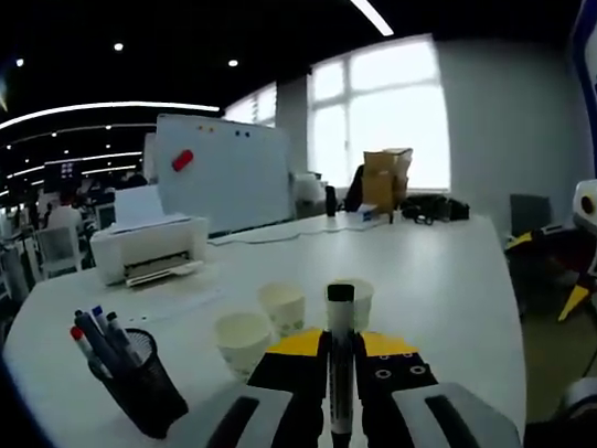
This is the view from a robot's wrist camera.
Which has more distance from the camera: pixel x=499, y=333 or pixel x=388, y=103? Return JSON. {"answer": "pixel x=388, y=103"}
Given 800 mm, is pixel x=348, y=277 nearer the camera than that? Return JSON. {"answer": true}
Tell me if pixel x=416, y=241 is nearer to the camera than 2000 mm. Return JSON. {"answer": true}
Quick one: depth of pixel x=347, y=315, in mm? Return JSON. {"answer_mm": 103}
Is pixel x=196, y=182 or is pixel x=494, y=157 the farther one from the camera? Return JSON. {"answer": "pixel x=494, y=157"}
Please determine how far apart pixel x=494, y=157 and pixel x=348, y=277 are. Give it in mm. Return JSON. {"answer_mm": 1998}
